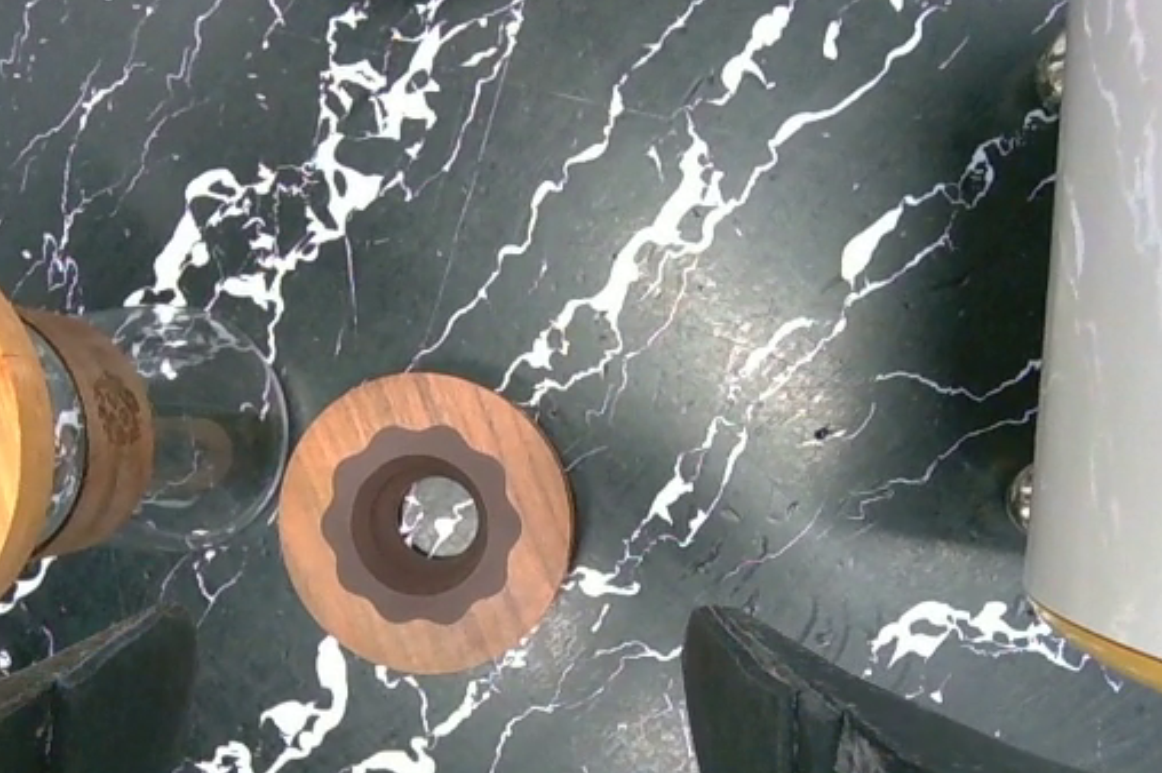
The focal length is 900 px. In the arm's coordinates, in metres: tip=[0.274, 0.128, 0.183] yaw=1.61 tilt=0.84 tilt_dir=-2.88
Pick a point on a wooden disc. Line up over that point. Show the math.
Wooden disc: at (410, 401)
Going straight down, the gripper lands at: (554, 540)
Offset right in the image ≈ -0.047 m
Offset up in the image ≈ 0.045 m
Image right, in the arm's axes = (cos(yaw), sin(yaw)) = (cos(1.61), sin(1.61)) = (-0.039, 0.999)
Image up, in the arm's axes = (-sin(yaw), cos(yaw)) = (-0.999, -0.039)
Move = offset right × image right + offset up × image up = -0.047 × (-0.039, 0.999) + 0.045 × (-0.999, -0.039) = (-0.043, -0.049) m
New position = tip + move = (0.274, 0.128) + (-0.043, -0.049) = (0.231, 0.079) m
Distance to move = √((-0.043)² + (-0.049)²) = 0.065 m
Lined up before the move (within 0.02 m)? 0.065 ≥ 0.02, so no
